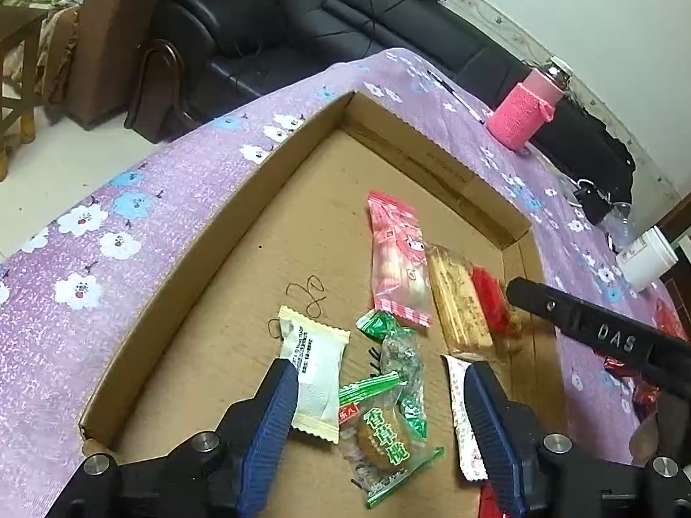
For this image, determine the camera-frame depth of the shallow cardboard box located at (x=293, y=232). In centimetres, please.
20.5 centimetres
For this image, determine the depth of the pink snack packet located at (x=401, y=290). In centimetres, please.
20.4 centimetres
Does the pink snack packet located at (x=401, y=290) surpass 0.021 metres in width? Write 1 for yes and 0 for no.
1
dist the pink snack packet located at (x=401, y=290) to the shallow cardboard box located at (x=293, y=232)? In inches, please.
2.6 inches
